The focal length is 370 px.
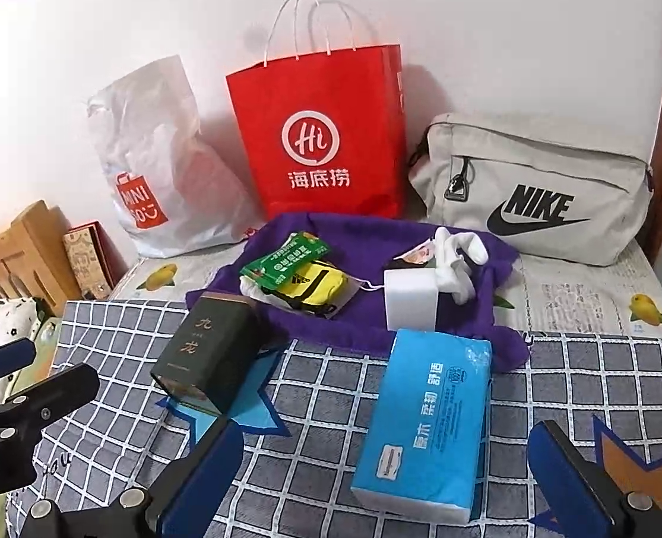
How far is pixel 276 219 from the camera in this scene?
57.7 cm

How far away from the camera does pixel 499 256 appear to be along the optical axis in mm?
431

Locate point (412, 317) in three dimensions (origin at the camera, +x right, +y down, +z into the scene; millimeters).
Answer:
(81, 47, 352)

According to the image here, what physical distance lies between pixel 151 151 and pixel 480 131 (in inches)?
18.17

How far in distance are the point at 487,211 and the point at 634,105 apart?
38.2 cm

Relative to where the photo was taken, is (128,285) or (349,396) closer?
(349,396)

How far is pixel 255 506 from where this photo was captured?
0.866ft

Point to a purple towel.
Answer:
(355,315)

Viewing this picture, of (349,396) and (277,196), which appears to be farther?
(277,196)

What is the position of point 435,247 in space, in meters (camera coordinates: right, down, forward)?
(0.120, -0.027, 0.410)

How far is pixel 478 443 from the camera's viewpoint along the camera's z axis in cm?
22.7

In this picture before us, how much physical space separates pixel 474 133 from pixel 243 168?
407 millimetres

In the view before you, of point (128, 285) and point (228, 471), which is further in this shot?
point (128, 285)

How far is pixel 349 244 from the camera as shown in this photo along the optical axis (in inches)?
21.14

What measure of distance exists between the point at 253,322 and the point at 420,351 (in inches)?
7.33

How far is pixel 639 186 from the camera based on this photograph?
14.91 inches

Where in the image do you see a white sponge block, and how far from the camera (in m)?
(411, 300), 0.338 m

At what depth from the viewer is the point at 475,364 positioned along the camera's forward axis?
0.913 feet

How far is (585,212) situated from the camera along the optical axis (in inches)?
15.75

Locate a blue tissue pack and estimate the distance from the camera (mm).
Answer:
[429, 418], 248 mm

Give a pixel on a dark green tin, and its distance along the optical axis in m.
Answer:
(209, 353), 0.341 m
